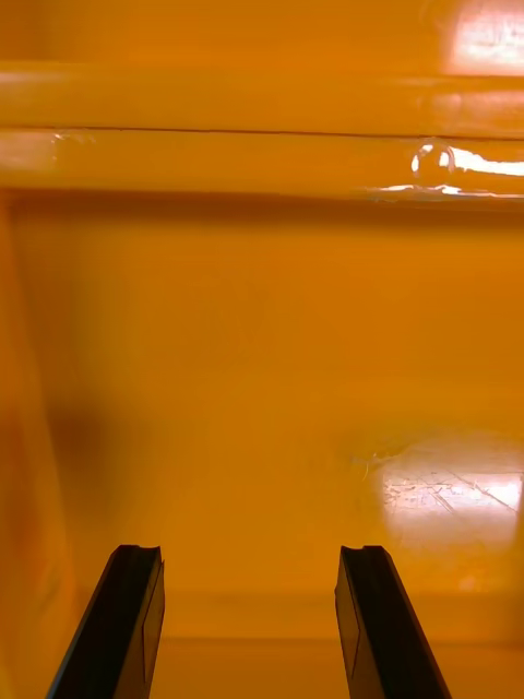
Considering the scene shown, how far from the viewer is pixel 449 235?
0.618ft

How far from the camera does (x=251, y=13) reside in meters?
0.16

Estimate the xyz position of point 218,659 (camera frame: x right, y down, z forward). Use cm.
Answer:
(-2.1, 19.5, 26.8)

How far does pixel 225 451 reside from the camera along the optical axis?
226 mm

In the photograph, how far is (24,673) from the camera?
203 millimetres

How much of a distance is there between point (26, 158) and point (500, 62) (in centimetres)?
17.6

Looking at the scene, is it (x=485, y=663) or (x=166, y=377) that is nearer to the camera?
(x=166, y=377)

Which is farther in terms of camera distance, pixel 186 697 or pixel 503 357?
pixel 186 697

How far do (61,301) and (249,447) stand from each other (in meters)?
0.12

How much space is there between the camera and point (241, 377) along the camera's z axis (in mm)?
211

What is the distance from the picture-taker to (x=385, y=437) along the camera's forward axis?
0.22 m

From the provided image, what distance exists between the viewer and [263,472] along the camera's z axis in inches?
9.09

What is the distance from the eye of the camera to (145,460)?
0.746 feet

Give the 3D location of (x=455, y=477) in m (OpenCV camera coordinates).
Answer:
(0.111, 0.070, 0.234)

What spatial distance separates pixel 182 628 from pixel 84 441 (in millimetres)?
146

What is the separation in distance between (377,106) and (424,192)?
2.8 centimetres

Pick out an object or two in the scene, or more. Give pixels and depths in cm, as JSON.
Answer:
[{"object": "glossy yellow bin", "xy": [263, 327], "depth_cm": 20.2}]

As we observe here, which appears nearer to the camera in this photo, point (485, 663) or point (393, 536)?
point (393, 536)
